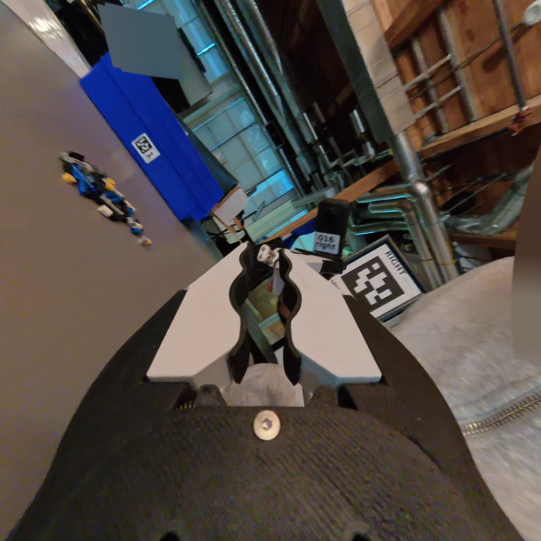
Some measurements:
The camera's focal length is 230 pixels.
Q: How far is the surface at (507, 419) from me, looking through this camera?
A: approximately 15 cm
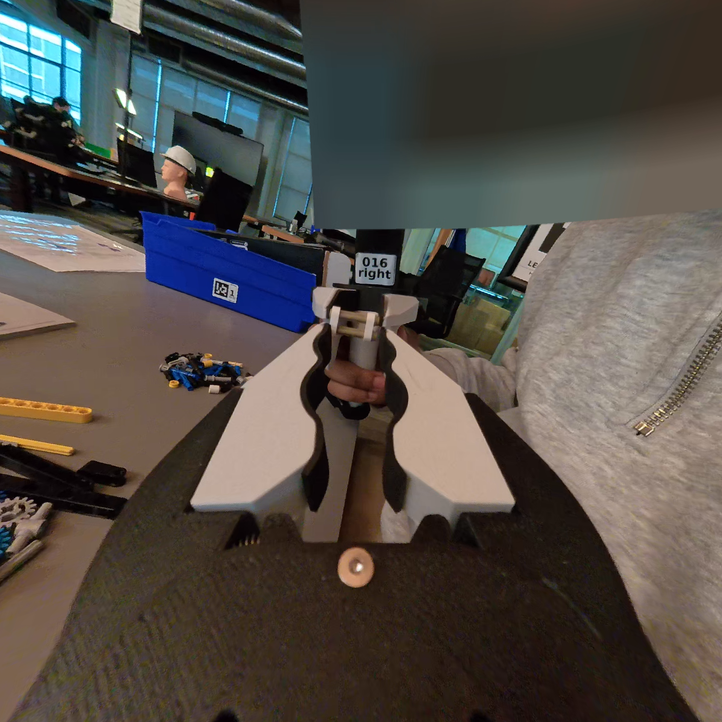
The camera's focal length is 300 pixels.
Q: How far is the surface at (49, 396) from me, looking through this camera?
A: approximately 21 cm
